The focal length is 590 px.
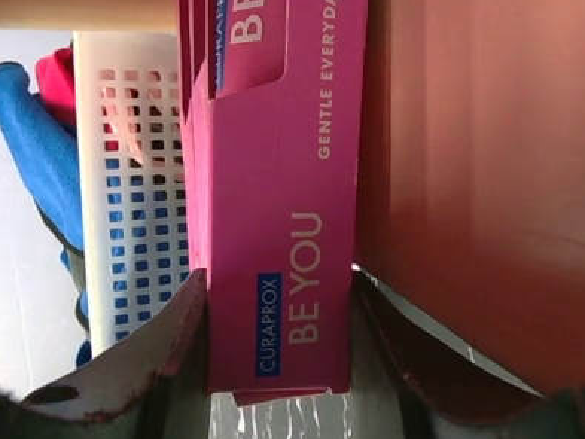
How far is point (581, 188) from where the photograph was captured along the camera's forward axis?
0.245 ft

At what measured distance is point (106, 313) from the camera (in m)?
0.341

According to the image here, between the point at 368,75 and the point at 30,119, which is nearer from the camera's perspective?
the point at 368,75

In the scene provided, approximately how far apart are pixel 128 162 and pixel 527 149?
29.6 centimetres

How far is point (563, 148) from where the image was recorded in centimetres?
7.7

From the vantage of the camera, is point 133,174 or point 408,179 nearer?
point 408,179

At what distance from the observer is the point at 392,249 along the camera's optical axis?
127 millimetres

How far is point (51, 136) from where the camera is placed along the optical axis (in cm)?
37.6

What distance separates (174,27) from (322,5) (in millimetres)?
170

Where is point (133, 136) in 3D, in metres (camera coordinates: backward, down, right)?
(-0.343, -0.050, -0.094)

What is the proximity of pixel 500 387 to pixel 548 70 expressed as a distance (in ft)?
0.139

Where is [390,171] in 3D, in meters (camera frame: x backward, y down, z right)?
(-0.124, -0.010, 0.021)

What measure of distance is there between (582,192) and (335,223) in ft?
0.186

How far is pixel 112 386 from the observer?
7.4cm

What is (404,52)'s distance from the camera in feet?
0.375

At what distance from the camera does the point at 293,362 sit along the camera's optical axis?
0.410ft

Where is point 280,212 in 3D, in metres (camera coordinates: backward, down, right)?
(-0.122, -0.002, -0.003)

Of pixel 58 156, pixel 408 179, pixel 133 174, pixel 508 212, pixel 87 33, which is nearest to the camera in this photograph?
pixel 508 212

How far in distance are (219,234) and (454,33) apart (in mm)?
60

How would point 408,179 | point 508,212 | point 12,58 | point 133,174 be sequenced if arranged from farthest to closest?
point 12,58
point 133,174
point 408,179
point 508,212

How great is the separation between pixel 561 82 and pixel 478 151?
21 mm

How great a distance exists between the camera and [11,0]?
0.243 metres

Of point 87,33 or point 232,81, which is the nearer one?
point 232,81
